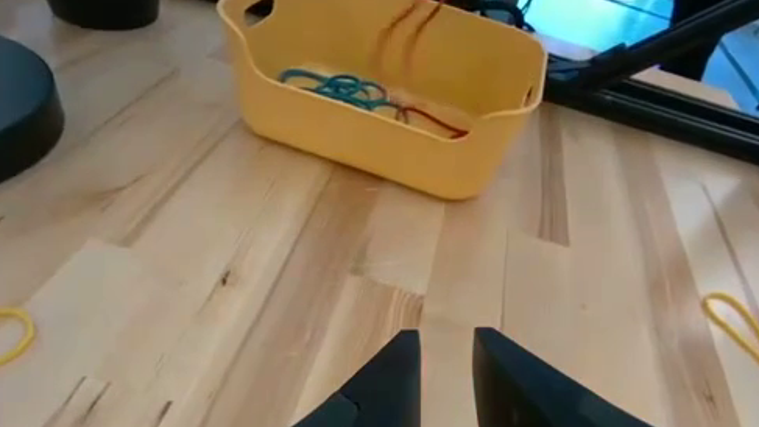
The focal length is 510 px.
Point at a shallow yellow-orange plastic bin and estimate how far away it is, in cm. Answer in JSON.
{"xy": [480, 61], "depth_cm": 39.1}
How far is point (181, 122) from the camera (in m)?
0.34
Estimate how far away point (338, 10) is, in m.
0.39
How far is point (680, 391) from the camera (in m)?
0.27
